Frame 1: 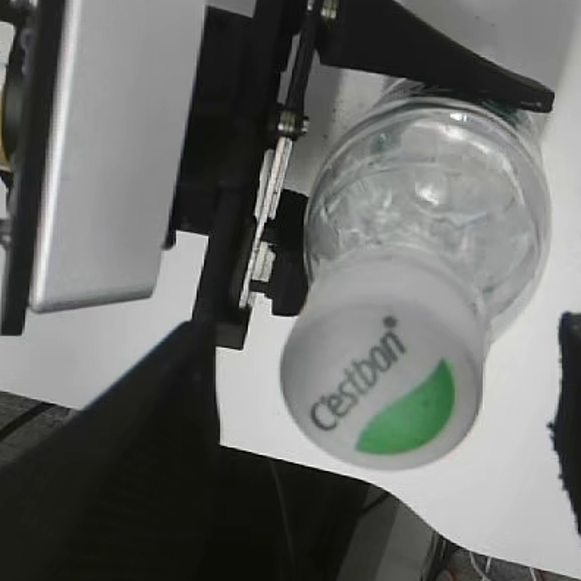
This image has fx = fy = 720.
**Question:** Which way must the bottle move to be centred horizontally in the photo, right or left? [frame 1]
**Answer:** left

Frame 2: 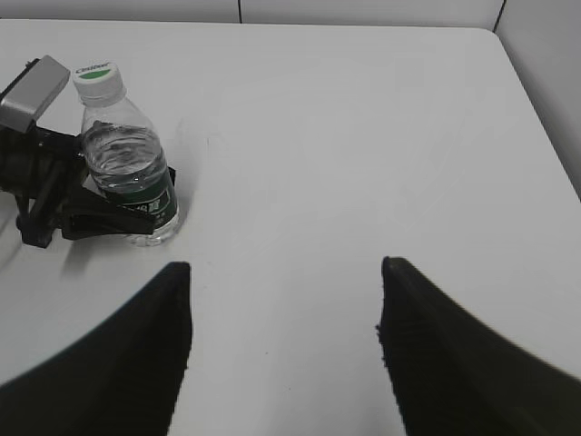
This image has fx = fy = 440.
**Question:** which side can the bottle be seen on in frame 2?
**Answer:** left

